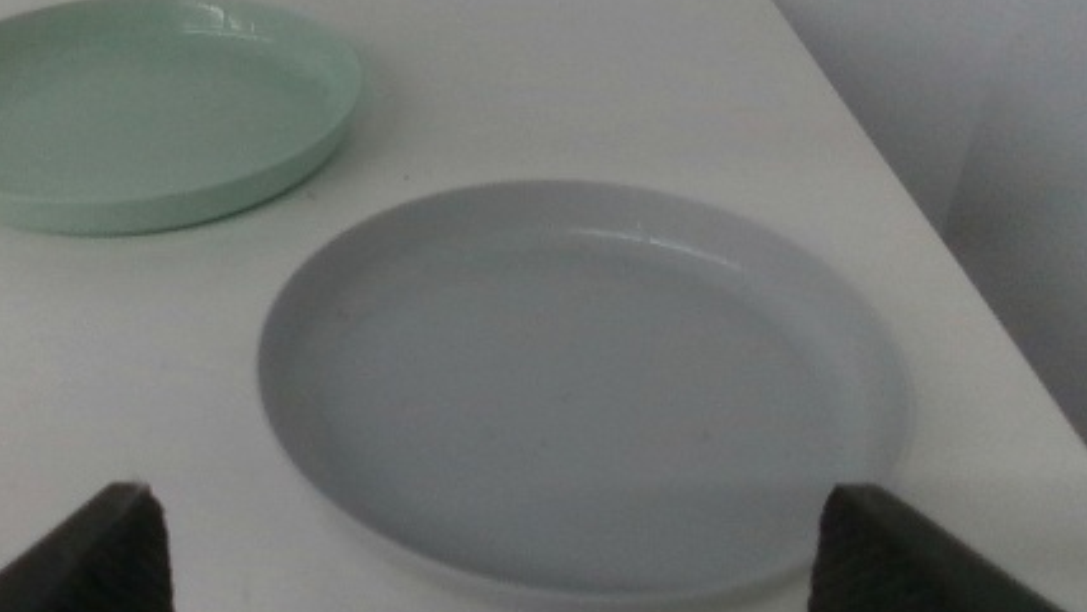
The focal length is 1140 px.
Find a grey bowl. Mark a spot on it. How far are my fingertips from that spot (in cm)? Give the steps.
Where the fingertips would meet: pixel (491, 568), depth ≈ 11.9 cm
Grey bowl: pixel (577, 382), depth ≈ 34.8 cm
Ahead = object depth - fingertip depth = 34.8 - 11.9 = 22.9 cm
Right of the fingertips ≈ 4.0 cm
Down from the fingertips ≈ 0.5 cm
Total distance = √(ahead² + right² + down²) = √(22.9² + 4.0² + 0.5²) = 23.3 cm
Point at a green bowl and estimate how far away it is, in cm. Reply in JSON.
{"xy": [125, 110], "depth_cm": 49.3}
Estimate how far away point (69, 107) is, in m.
0.49
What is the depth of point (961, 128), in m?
0.68
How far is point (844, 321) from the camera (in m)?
0.36
